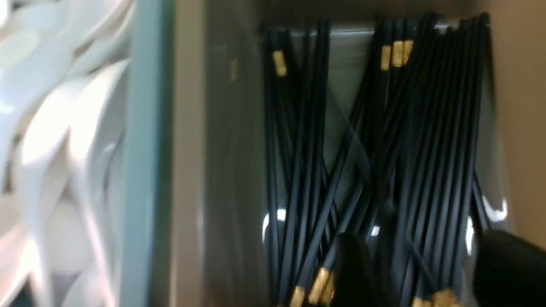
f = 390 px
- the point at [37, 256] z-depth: 0.197 m
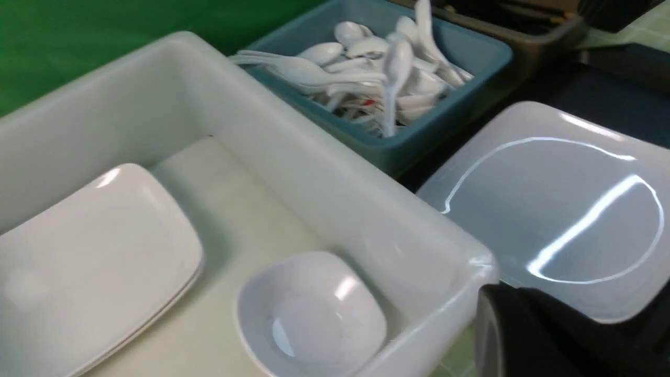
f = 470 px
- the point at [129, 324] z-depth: 0.469 m
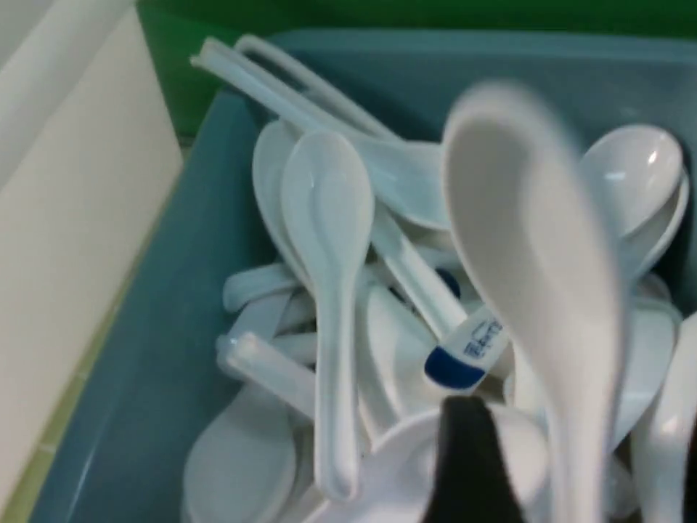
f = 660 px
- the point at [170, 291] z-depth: 0.259 m
